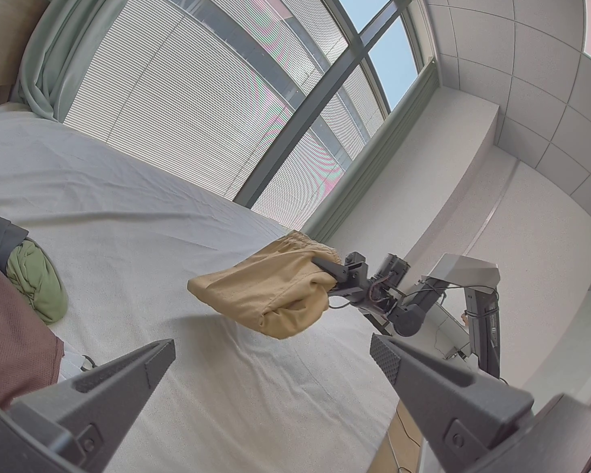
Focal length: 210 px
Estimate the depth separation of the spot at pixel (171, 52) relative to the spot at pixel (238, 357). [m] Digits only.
0.36
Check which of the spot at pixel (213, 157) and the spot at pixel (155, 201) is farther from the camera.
spot at pixel (213, 157)
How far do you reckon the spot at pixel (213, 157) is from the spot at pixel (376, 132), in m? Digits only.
1.65
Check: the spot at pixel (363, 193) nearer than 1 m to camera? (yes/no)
no
